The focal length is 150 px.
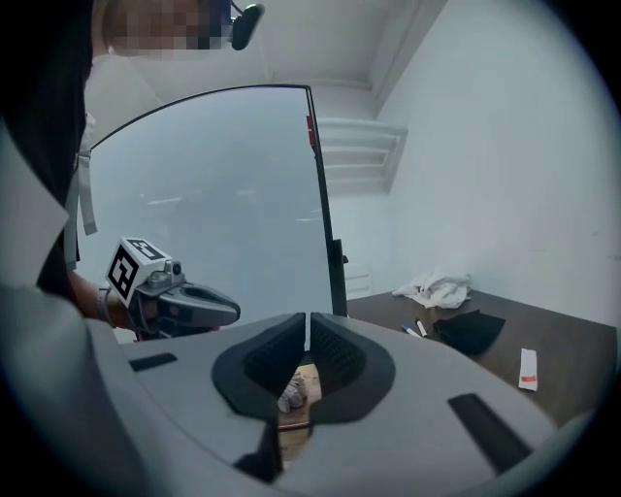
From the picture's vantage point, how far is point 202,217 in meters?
0.336

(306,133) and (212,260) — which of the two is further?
(306,133)

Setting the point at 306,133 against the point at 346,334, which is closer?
the point at 346,334

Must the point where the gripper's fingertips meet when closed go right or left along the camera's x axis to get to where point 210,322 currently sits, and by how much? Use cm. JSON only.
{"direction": "left", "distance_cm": 12.3}

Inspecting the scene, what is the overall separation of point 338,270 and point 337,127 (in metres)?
1.205

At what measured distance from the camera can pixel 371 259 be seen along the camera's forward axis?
5.145ft

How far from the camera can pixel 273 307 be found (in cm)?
37.0

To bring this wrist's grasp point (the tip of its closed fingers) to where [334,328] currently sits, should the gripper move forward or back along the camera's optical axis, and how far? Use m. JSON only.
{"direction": "back", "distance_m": 0.021}

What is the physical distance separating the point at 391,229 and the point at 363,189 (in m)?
0.554

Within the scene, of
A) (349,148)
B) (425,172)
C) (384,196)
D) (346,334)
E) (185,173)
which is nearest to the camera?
(346,334)

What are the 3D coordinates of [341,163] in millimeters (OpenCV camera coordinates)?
(316, -900, 1513)

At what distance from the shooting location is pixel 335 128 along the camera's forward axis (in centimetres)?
102.1

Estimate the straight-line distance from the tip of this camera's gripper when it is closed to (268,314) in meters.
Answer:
0.317

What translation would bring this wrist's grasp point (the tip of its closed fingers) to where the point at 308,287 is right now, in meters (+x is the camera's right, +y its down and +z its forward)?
(-0.006, 0.067, 0.282)

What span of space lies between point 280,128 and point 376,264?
1563mm

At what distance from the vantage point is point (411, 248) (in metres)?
1.232

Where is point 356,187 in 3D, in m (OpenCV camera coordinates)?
(0.488, -0.625, 1.546)

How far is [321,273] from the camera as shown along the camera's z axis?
15.57 inches

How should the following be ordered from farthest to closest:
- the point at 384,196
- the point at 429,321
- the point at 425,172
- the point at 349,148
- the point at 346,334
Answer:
the point at 384,196
the point at 349,148
the point at 425,172
the point at 429,321
the point at 346,334

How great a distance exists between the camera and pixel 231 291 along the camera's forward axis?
0.350m

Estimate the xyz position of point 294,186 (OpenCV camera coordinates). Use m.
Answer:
(-0.050, -0.156, 0.385)

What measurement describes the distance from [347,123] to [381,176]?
30.93 inches

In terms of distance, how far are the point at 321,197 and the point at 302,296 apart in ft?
0.909

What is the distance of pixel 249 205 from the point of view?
0.362 meters

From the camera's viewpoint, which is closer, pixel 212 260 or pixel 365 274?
pixel 212 260

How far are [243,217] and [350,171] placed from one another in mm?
1513

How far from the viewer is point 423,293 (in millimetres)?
695
